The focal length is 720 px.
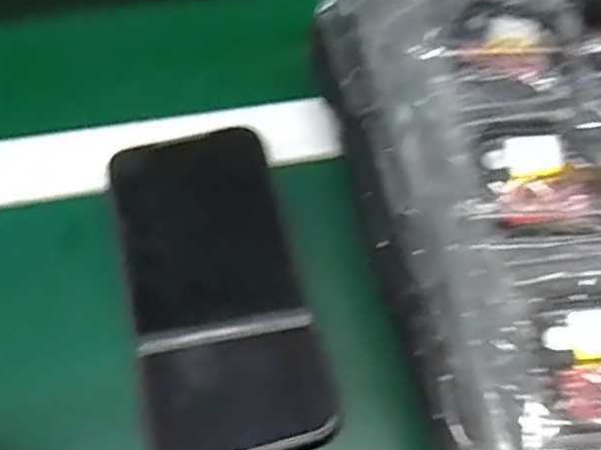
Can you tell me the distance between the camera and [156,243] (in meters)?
0.332

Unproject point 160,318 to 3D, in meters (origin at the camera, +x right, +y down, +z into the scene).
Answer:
(-0.061, 0.041, 0.316)

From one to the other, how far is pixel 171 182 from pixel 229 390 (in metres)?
0.113

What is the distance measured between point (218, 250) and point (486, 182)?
13.8 centimetres

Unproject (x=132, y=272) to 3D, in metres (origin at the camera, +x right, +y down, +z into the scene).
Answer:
(-0.075, 0.021, 0.324)

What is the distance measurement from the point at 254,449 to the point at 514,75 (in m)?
0.174

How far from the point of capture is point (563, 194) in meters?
0.230

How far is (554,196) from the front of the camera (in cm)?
23.0

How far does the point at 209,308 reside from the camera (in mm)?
318

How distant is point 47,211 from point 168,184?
0.203 ft

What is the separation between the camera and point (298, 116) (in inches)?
15.25

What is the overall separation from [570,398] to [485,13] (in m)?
0.157

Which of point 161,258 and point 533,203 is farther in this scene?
point 161,258

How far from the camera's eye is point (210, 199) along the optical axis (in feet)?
1.137

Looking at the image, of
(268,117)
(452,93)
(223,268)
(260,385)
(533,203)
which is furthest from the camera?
(268,117)

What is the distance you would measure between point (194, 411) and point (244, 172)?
0.393ft

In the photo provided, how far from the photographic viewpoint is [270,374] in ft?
0.964

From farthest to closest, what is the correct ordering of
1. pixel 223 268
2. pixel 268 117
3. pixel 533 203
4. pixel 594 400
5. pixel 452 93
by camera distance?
pixel 268 117, pixel 223 268, pixel 452 93, pixel 533 203, pixel 594 400

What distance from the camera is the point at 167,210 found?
0.344m

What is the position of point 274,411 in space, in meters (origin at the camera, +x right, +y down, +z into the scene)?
(-0.010, 0.076, 0.289)

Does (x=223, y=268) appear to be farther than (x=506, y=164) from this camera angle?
Yes

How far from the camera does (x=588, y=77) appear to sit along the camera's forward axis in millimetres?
249

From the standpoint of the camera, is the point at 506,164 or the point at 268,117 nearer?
the point at 506,164
